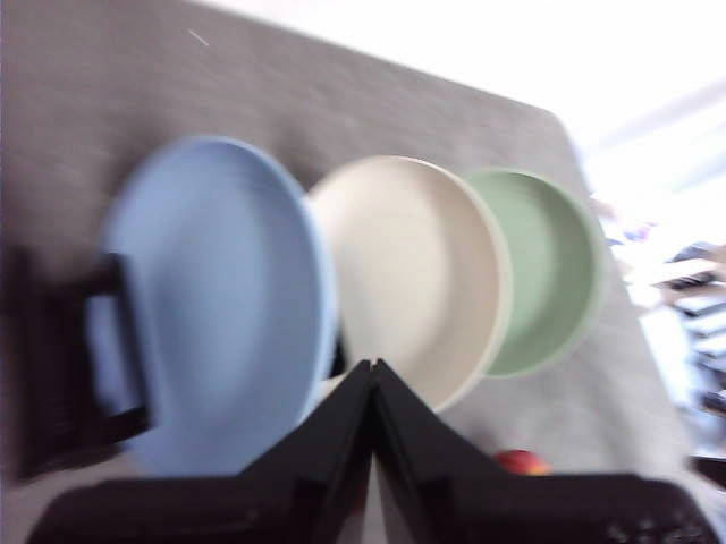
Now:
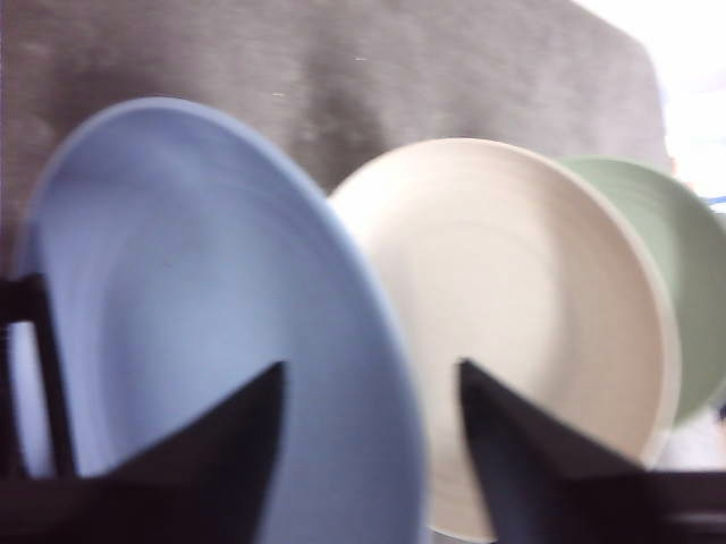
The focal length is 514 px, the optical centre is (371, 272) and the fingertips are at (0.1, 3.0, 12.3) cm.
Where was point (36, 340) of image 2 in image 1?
[118, 305]
